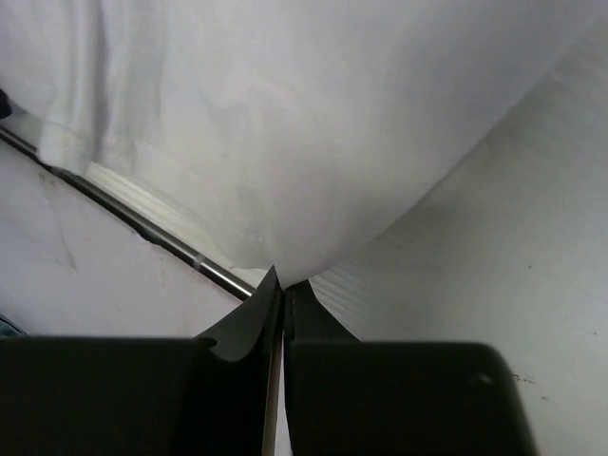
Q: In this picture, how far from the camera is the spot at pixel column 547, row 189 in inches?
A: Approx. 3.7 in
Q: Need depth of the spot at pixel column 199, row 208 from the camera. (in inches)
A: Approx. 6.2 in
Q: Q: distance between the spot at pixel column 85, row 245 and the spot at pixel column 414, row 270 in inches?
A: Approx. 8.0 in
Q: Along the viewing direction, how far away is the spot at pixel column 73, row 415 in inches?
A: Approx. 1.2 in
Q: depth from camera for the spot at pixel column 414, row 270
(in inches)
A: Approx. 5.1 in
Q: What's the depth of the spot at pixel column 445, row 54 in this frame in inches?
A: Approx. 3.4 in
Q: the depth at the spot at pixel column 85, row 245 in inches?
A: Approx. 9.1 in
